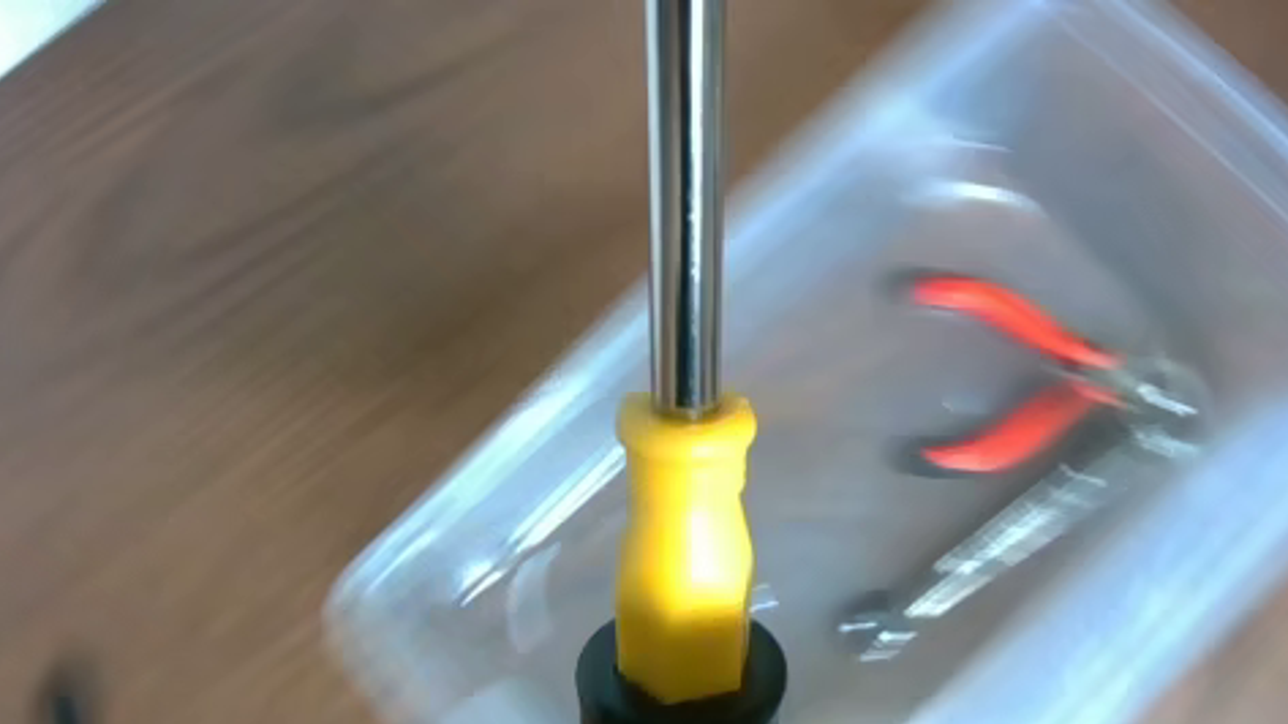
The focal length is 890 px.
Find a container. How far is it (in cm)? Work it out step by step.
Pixel: (1052, 153)
Edge pixels: (776, 162), (1223, 631)
Size in the image = sqrt((1223 - 776)^2 + (631 - 162)^2) = 648 px
True size ≈ 26.5 cm
Depth = focal length * true size / size in the image = 890 * 26.5 / 648 = 36.4 cm
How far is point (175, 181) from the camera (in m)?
0.38
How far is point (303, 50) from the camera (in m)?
0.39
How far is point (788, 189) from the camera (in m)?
0.38
